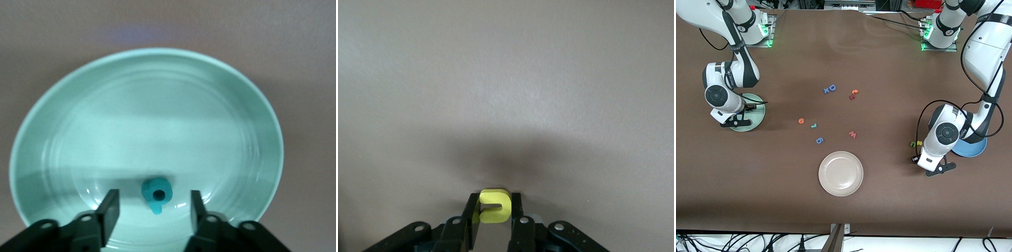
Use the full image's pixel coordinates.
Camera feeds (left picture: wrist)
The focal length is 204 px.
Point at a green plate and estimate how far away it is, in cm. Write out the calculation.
Location: (246, 104)
Endpoints: (12, 150), (283, 150)
Size in pixels = 283 - 12 = 271 px
Actual size: about 18.4 cm
Distance from the camera = focal length * actual size / size in pixels = 204 * 18.4 / 271 = 13.9 cm
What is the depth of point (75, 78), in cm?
11.6
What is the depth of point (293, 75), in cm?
16.1
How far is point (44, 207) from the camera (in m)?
0.152
